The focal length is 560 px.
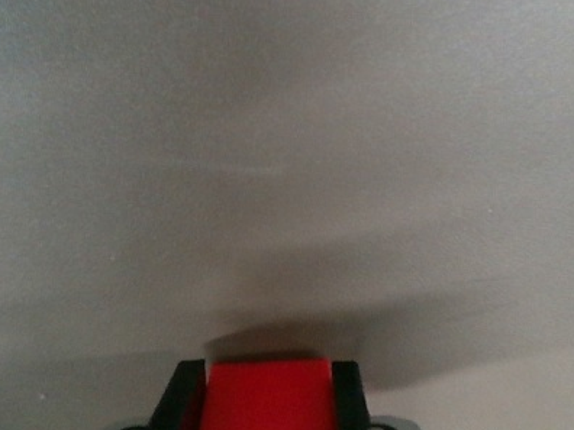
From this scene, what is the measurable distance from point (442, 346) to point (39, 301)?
115mm

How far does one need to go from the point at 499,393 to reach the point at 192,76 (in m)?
0.131

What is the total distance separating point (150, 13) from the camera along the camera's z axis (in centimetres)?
12.3

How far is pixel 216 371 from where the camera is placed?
0.160m

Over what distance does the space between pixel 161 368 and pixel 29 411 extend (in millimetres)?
44

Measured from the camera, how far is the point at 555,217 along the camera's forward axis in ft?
0.480

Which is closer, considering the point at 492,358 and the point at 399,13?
the point at 399,13

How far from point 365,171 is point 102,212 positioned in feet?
0.222

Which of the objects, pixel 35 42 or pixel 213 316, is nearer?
pixel 35 42

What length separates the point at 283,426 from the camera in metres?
0.142

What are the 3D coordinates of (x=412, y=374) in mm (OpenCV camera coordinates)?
(38, 48, 170)

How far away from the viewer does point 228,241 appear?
0.149 metres

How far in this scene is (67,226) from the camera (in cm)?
14.6

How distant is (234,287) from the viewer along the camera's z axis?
0.509 feet

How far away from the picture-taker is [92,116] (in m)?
0.133

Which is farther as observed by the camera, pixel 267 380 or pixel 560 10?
pixel 267 380

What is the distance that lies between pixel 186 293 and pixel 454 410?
9.2 centimetres

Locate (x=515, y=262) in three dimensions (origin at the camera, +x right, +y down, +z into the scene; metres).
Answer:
(0.063, 0.013, 0.153)

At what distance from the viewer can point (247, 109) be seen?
5.23 inches

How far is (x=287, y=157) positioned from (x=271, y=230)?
21 millimetres

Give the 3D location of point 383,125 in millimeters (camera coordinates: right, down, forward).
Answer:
(23, -22, 135)
